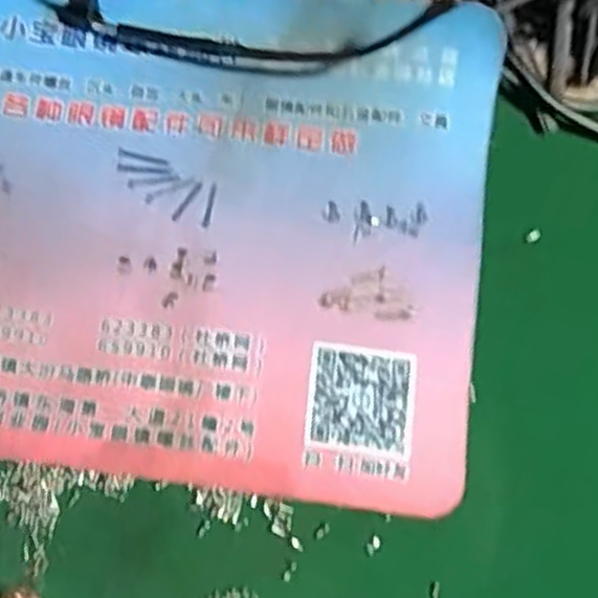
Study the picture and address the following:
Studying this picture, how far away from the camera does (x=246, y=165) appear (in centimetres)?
32.2

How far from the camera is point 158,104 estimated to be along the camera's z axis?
1.059ft

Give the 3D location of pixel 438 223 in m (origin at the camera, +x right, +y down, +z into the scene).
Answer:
(0.052, -0.029, 0.326)

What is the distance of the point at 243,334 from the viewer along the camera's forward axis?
307 mm

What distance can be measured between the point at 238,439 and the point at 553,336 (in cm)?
12.6

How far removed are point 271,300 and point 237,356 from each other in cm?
2.6

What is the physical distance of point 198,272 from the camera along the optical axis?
310 mm

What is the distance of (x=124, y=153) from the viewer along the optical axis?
317 millimetres

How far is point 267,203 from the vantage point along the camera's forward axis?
32.1 cm

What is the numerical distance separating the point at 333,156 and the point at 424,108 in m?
0.04

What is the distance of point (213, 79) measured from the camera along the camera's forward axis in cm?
32.7

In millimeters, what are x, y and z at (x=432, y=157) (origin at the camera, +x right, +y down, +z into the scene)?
(50, -55, 329)

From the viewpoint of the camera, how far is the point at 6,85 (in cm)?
31.5

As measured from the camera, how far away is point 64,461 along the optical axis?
288 millimetres

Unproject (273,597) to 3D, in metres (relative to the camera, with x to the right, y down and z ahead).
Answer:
(-0.010, 0.108, 0.293)

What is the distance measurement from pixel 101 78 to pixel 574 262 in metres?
0.20

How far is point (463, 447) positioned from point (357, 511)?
45 mm

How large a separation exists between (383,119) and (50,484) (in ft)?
0.62

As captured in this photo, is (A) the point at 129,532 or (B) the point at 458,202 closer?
(A) the point at 129,532
